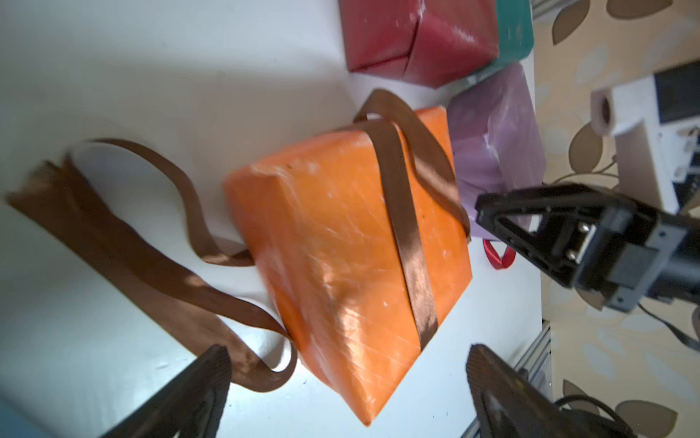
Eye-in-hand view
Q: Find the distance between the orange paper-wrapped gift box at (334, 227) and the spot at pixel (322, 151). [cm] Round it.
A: 3 centimetres
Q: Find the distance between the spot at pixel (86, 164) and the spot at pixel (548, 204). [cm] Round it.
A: 30 centimetres
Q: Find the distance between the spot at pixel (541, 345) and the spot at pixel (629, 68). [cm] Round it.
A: 59 centimetres
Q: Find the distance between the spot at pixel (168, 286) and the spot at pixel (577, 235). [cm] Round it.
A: 29 centimetres
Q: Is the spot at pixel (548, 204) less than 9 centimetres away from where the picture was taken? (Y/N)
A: N
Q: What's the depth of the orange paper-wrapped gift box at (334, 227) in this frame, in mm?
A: 107 millimetres
